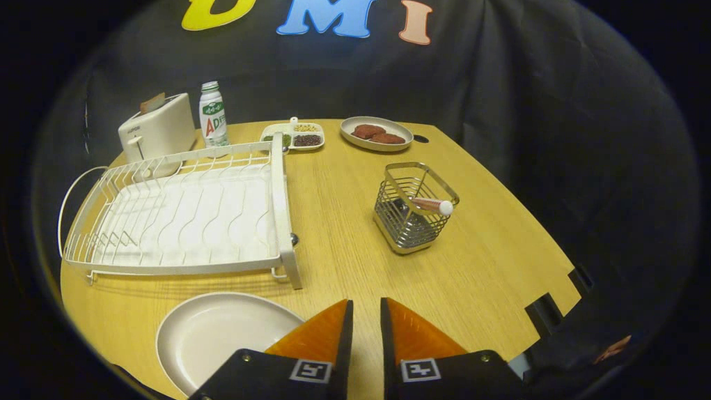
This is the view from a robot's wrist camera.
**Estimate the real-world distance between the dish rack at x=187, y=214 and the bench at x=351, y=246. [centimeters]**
27.3 centimeters

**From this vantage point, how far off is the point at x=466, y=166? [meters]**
0.574 meters

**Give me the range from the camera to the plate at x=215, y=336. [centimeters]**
16.5 centimeters

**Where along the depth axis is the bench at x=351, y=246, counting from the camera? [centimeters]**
32.1 centimeters

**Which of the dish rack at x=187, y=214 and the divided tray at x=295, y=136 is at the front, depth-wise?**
the dish rack

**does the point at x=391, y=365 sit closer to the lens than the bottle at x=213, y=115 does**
yes

